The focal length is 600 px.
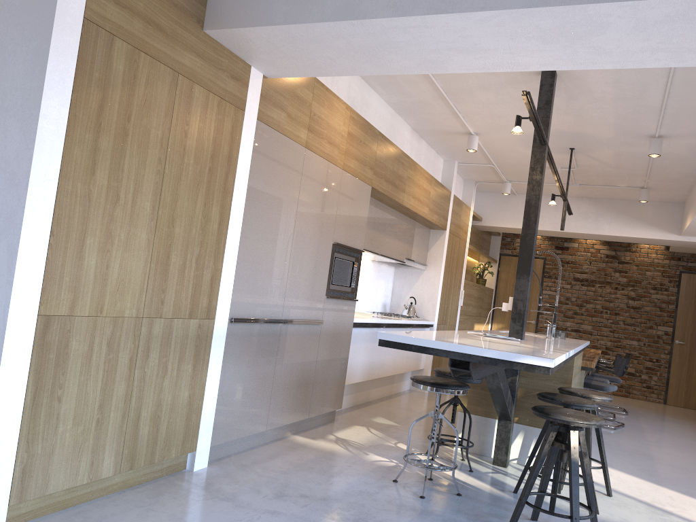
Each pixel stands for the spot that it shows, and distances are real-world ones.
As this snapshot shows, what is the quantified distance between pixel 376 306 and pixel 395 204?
5.45 feet

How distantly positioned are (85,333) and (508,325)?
8.98m

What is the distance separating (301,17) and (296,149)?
1226 millimetres

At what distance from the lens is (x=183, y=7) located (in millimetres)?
2814

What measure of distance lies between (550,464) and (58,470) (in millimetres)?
2338

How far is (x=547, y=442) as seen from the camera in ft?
9.79

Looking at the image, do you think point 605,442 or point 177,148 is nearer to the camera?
point 177,148

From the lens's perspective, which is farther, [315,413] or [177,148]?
[315,413]

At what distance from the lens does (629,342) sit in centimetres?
978

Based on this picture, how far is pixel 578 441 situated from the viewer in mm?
2926

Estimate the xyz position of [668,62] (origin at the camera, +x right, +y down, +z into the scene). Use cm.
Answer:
(139, -90, 262)

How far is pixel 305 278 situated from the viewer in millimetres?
4200

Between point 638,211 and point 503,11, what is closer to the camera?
point 503,11

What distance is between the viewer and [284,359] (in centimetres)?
405

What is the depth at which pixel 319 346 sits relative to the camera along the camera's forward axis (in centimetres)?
452

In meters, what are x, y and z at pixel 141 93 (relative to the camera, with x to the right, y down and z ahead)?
(-0.90, -0.77, 2.63)

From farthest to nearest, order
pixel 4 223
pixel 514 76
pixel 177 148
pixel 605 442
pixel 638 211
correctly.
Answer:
pixel 638 211, pixel 605 442, pixel 514 76, pixel 177 148, pixel 4 223

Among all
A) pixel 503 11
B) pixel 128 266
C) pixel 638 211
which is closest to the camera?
pixel 503 11

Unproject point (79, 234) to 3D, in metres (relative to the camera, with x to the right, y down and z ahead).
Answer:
(-1.08, -0.14, 2.42)

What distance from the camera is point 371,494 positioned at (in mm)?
3291

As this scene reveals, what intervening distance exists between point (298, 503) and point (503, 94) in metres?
3.61

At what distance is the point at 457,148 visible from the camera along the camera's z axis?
22.5 ft

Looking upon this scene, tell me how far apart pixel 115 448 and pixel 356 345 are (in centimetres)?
281
